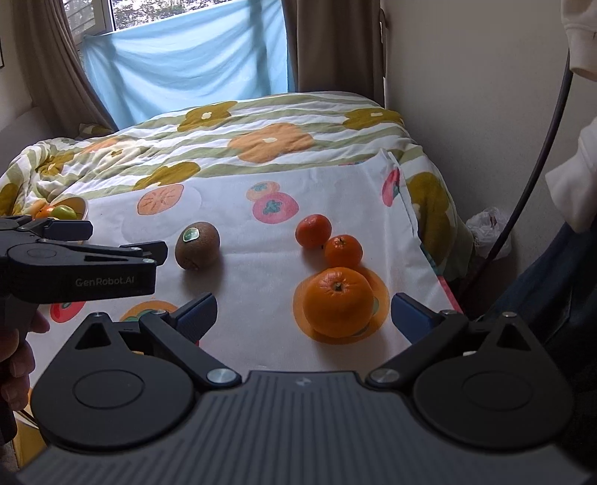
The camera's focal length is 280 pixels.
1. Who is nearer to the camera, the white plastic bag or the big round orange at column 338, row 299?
The big round orange, by the look of it.
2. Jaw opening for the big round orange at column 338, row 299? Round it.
Maybe 6 centimetres.
